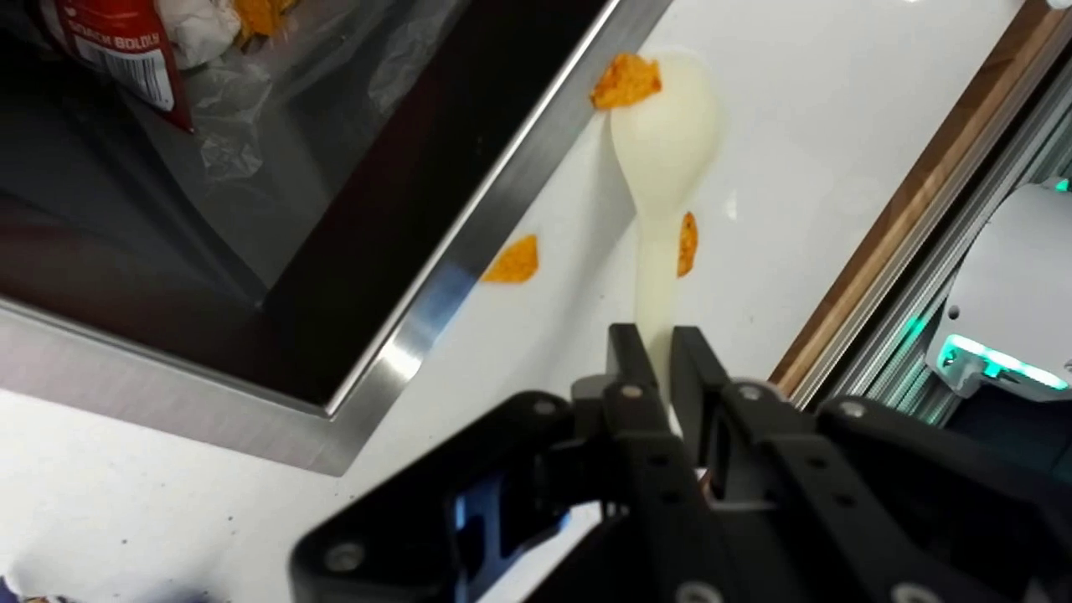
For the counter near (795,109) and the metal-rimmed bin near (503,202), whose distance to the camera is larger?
counter
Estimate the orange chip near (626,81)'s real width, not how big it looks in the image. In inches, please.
0.6
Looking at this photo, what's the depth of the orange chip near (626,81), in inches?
7.5
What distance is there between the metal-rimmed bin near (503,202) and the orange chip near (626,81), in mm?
55
